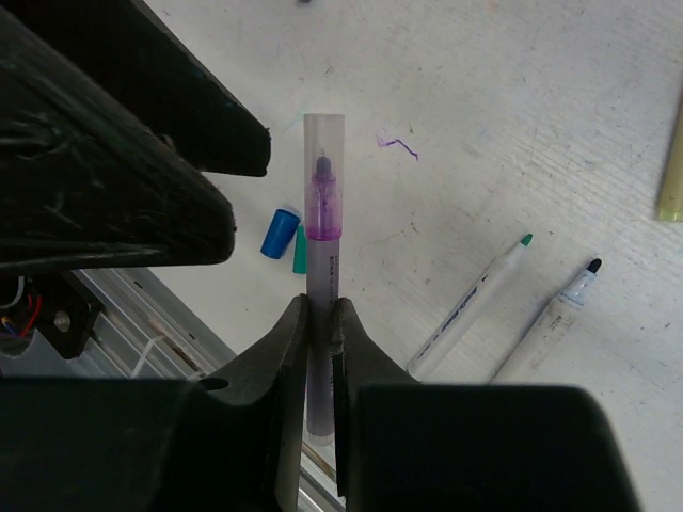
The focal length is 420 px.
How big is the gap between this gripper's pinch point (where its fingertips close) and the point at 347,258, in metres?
0.122

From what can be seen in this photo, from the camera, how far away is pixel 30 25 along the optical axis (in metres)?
0.110

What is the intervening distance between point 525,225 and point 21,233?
0.220 metres

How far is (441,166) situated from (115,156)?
0.199m

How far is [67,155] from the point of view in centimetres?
7.0

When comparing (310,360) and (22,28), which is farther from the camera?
(310,360)

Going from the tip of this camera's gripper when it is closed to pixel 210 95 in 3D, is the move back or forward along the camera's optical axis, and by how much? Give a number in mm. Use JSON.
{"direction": "back", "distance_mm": 28}

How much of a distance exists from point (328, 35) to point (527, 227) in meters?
0.168

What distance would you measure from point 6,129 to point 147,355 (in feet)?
1.071

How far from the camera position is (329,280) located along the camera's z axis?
0.447ft

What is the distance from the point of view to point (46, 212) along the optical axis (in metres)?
0.074

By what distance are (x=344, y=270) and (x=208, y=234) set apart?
0.193 m

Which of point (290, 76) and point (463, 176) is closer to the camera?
point (463, 176)

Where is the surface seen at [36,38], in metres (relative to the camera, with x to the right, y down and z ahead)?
(-0.049, -0.036, 0.066)

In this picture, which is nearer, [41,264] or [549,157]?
[41,264]

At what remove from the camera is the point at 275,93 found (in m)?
0.278

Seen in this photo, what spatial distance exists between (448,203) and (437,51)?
8.6 cm

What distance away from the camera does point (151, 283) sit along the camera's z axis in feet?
1.143

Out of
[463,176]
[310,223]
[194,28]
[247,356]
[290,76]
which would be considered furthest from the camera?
[194,28]

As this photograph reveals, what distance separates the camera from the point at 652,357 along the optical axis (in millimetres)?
210

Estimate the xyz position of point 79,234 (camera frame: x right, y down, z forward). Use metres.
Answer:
(-0.049, -0.005, 0.077)

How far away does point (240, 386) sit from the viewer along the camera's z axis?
73 millimetres

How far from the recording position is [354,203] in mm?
264

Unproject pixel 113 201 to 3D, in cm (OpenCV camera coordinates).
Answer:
(-4.1, -1.1, 7.5)

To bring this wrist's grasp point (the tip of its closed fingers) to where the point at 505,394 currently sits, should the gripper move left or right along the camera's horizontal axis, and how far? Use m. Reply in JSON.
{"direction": "right", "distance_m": 0.020}

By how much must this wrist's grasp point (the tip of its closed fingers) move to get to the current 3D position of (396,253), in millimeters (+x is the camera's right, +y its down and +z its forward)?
(40, -22, 107)

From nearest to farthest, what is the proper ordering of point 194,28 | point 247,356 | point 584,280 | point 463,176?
point 247,356, point 584,280, point 463,176, point 194,28
